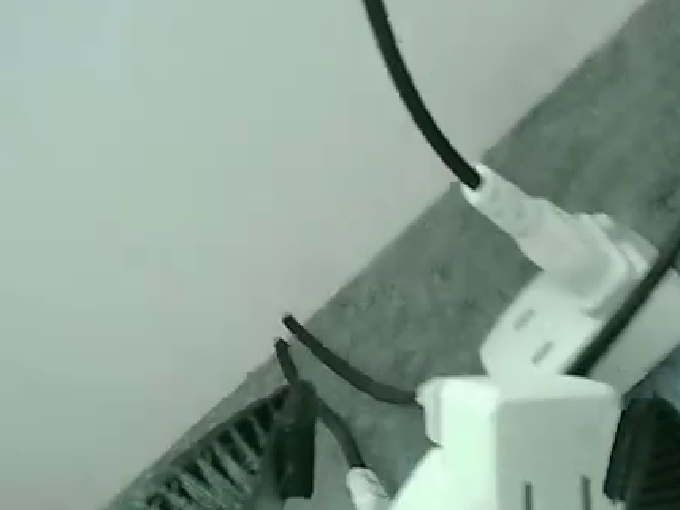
The z-distance from the camera to the pale wall at [81, 127] is 302 mm.
The camera depth at the surface at [27, 211] is 337 mm.
Out of the surface at [181, 46] and the surface at [222, 279], the one further from the camera is the surface at [222, 279].
In the depth comparison of the surface at [441, 320] and the surface at [110, 494], the closer one is the surface at [441, 320].
